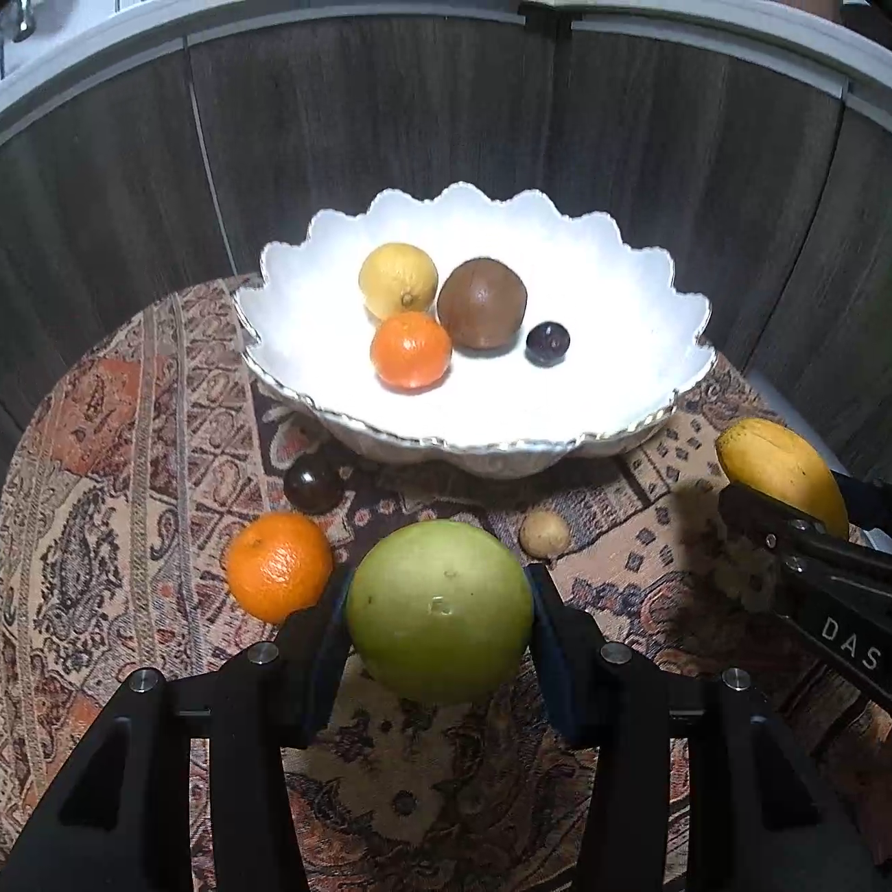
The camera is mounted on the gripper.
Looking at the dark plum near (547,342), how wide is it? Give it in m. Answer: I'd say 0.026 meters.
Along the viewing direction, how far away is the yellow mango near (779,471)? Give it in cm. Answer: It's roughly 12.2 centimeters from the lens.
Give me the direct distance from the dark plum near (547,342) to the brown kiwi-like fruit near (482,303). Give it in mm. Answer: Looks like 46 millimeters.
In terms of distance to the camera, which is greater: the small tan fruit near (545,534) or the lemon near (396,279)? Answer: The lemon, by depth.
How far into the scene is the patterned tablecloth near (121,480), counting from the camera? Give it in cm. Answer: Its depth is about 21.0 centimeters.
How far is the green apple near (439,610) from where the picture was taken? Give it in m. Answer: 0.085 meters.
